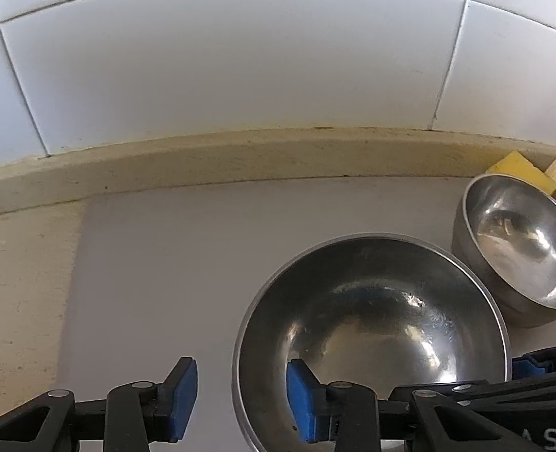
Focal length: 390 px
So how far away from us is the spot at (245, 284) in this picture (cm)? No need to be exact. Say it as you would aloud. Twenty-five centimetres.
Quick one: depth of the spot at (290, 29) (cm)? No need to be exact. Say it as you would aloud. Twenty-four centimetres.
Compute the norm of the vector from the spot at (245, 284) to the spot at (472, 213). (Unit: cm) No need to be exact. Say it as you would aloud. Sixteen centimetres.
Tell me the distance from the viewpoint to the spot at (472, 213). (Unit: cm) No need to be exact. Say it as you would aloud. Twenty-four centimetres.
Estimate the distance from the camera to the spot at (368, 161). (Unit: cm) No need to be exact. Say it as you would aloud. Thirty-one centimetres.
